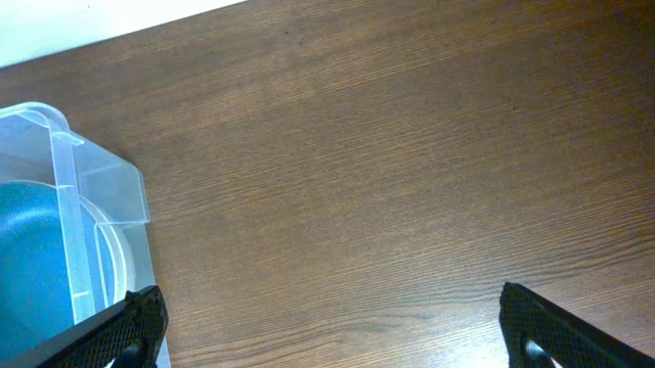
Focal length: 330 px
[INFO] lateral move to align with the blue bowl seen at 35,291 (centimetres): left 30
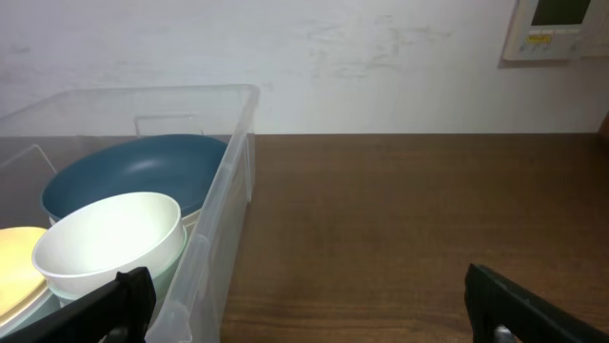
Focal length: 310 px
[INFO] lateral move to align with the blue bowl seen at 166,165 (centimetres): left 19
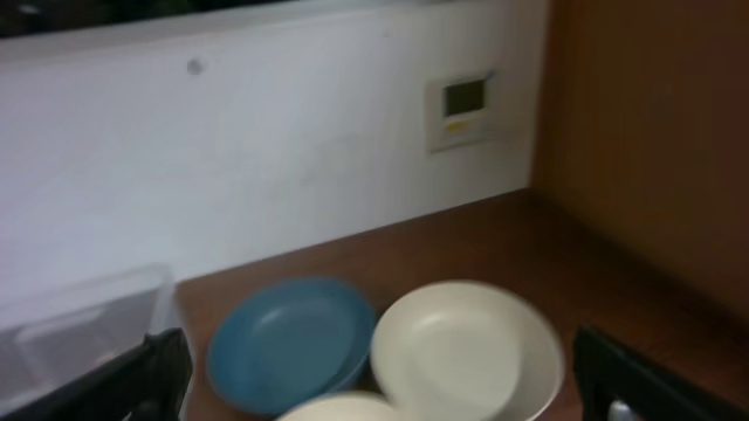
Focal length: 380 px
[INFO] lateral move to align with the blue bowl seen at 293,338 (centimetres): left 11
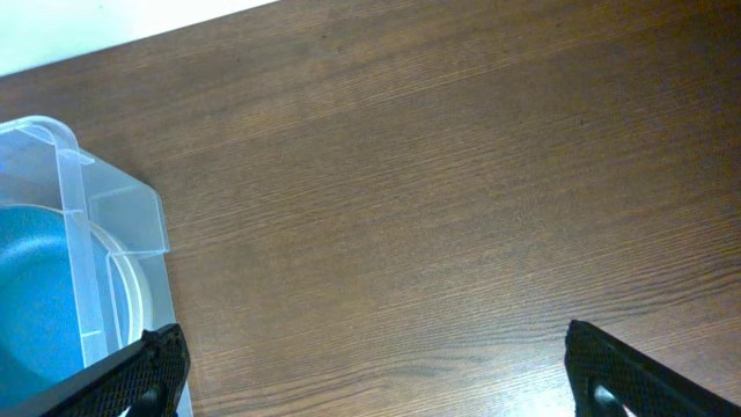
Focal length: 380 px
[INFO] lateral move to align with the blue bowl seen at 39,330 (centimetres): left 30
